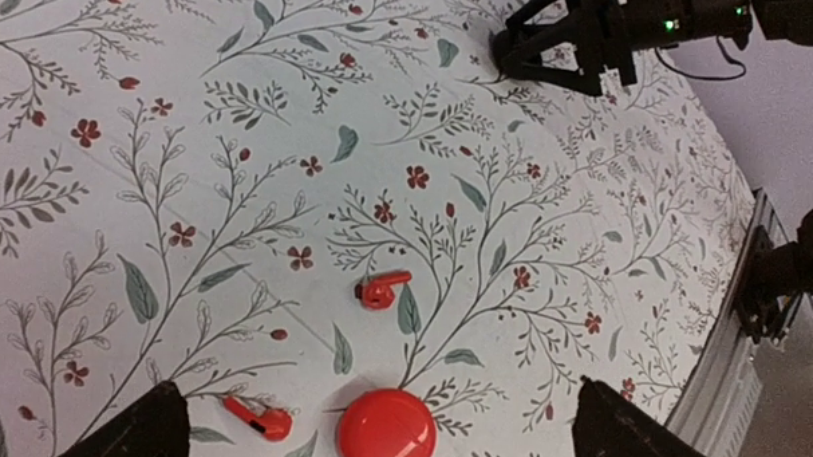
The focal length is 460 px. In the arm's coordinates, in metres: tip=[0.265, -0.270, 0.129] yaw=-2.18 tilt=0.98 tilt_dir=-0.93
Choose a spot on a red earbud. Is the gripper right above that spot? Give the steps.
Red earbud: at (275, 422)
Where the gripper would land: (270, 400)
Offset right in the picture: about 0.000 m
Offset up in the picture: about -0.011 m
Picture right, in the arm's axes = (cos(yaw), sin(yaw)) = (cos(-2.18), sin(-2.18)) = (-0.572, -0.820)
Picture up, in the arm's axes = (-sin(yaw), cos(yaw)) = (0.820, -0.572)
Move = offset right * picture right + offset up * picture up = 0.000 * (-0.572, -0.820) + (-0.011) * (0.820, -0.572) = (-0.009, 0.006) m
New position = tip + move = (0.265, -0.270) + (-0.009, 0.006) = (0.256, -0.264) m
Length of the move = sqrt((-0.009)^2 + 0.006^2) = 0.011 m
Lined up (within 0.02 m)? 0.011 < 0.02, so yes
